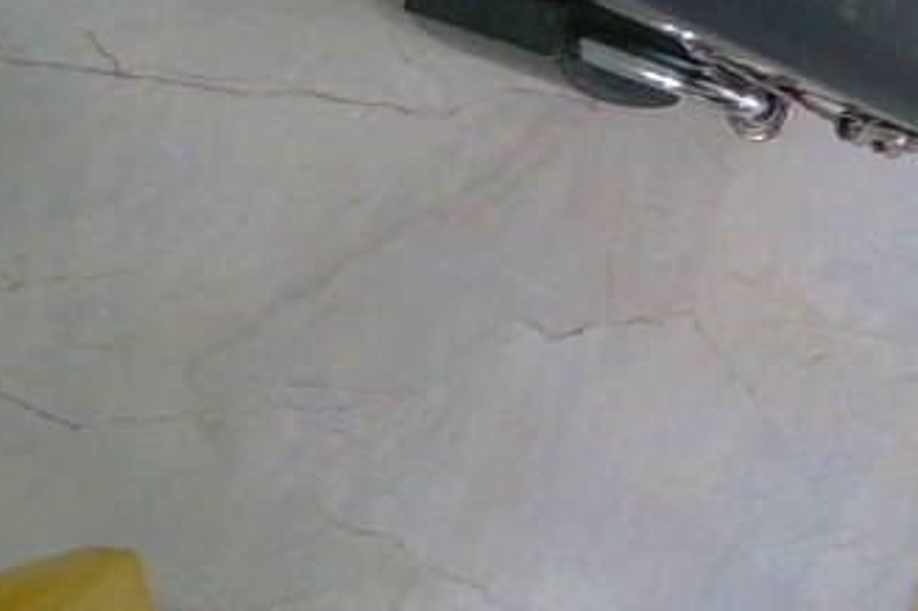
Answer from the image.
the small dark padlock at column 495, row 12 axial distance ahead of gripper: 7.0 cm
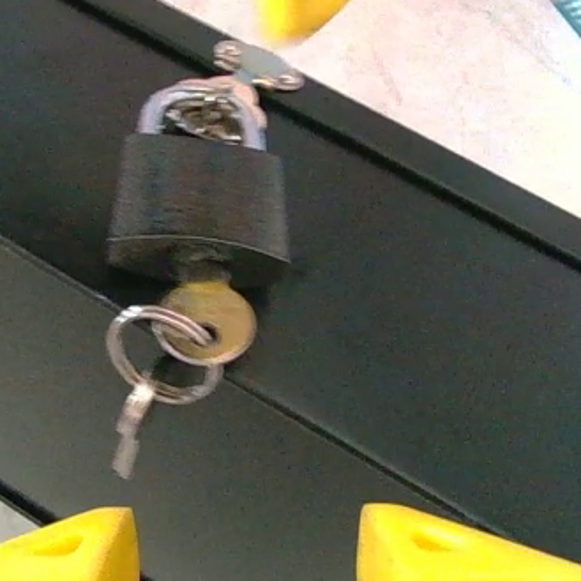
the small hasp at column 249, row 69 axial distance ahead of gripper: 10.4 cm
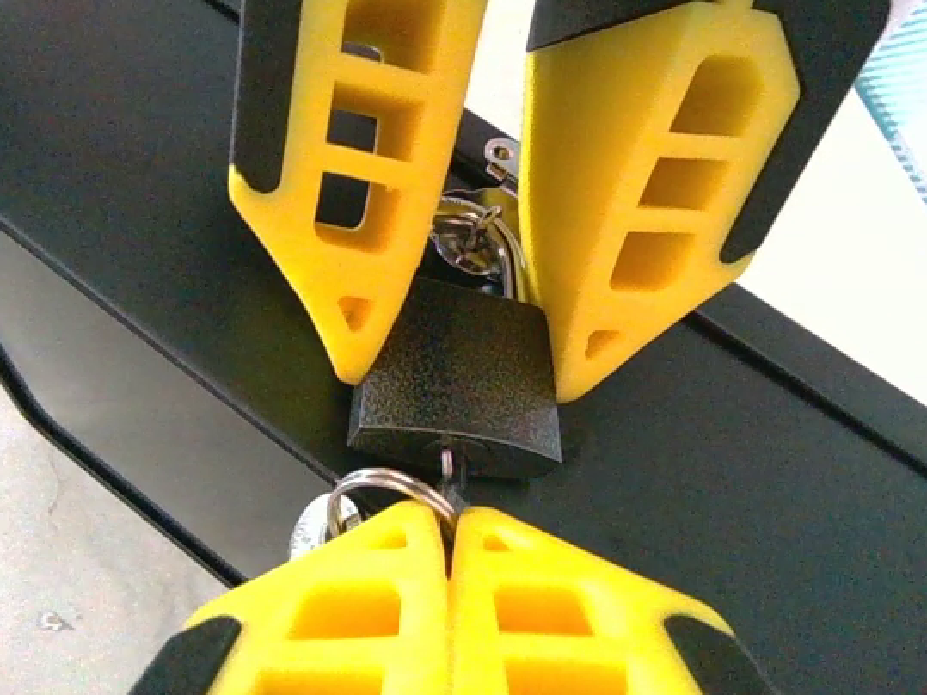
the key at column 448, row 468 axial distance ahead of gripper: 1.2 cm
